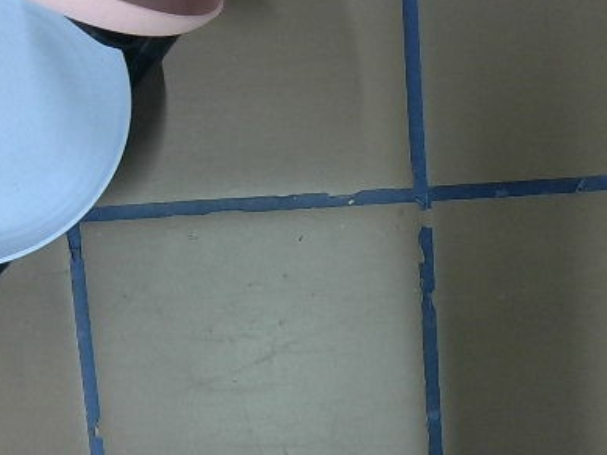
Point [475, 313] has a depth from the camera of 48.7 cm.
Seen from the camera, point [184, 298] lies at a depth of 51.1 cm.
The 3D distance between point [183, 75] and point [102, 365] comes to 21.0 cm.
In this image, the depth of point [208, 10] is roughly 40.5 cm.
